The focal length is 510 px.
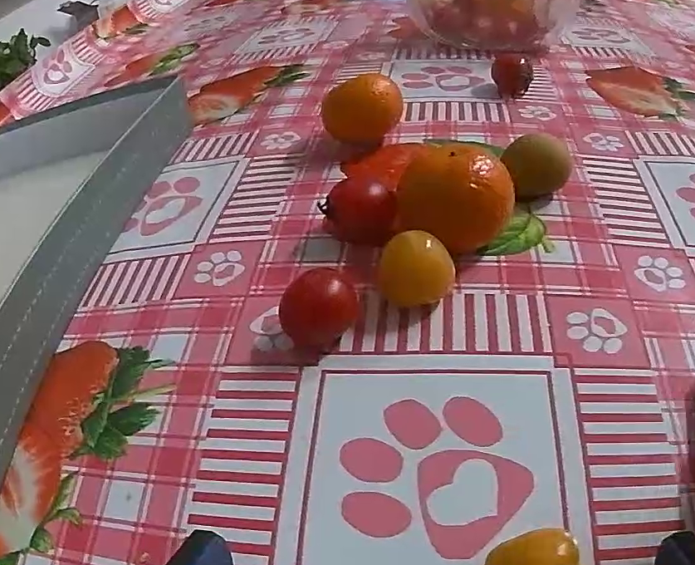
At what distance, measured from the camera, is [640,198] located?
0.189 metres

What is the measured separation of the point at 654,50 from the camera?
335 millimetres

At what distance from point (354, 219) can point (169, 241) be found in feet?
0.273

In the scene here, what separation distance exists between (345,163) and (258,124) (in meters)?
0.076

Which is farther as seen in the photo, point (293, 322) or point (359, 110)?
point (359, 110)

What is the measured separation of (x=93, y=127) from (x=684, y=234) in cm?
32.3

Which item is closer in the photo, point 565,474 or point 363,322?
point 565,474

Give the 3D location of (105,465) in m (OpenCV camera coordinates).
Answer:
(-0.075, 0.050, 0.136)

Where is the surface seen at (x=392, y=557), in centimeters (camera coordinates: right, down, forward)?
(0.9, 6.3, 10.5)

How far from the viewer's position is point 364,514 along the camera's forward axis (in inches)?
4.49

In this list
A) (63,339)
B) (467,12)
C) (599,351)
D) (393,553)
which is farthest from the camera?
(467,12)

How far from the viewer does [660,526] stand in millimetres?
96

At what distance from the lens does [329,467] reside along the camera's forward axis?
0.125 meters

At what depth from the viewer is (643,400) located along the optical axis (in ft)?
0.403

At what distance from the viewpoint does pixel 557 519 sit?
10.4 centimetres

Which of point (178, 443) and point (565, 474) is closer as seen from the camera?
point (565, 474)

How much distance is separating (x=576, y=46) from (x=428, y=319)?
29.8cm

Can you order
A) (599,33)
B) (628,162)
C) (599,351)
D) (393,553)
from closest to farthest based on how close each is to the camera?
1. (393,553)
2. (599,351)
3. (628,162)
4. (599,33)

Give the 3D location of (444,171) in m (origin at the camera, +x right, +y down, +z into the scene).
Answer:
(0.029, -0.036, 0.159)

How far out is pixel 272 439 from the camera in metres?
0.133

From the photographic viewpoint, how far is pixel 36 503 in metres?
0.129

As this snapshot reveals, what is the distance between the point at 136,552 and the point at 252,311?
0.276ft

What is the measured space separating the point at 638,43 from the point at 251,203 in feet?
1.126
